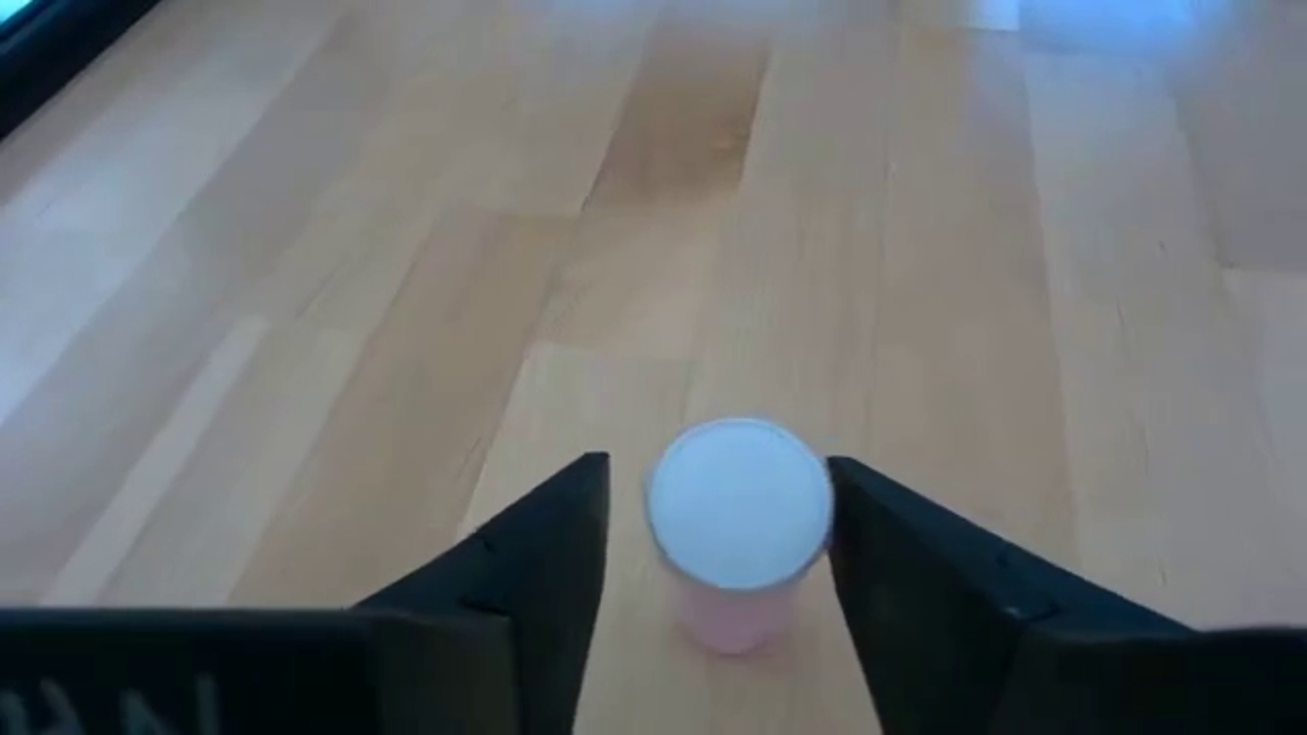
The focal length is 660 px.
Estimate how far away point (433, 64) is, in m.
0.270
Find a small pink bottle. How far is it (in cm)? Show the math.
Position in the image: (738, 491)
Opposite edges: (664, 558), (831, 503)
Size in the image = √((831 − 664)² + (558 − 503)²) = 176 px
Actual size ≈ 2.5 cm
Depth = focal length × actual size ÷ size in the image = 660 × 2.5 ÷ 176 = 9.4 cm
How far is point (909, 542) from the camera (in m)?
0.077
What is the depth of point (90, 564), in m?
0.161
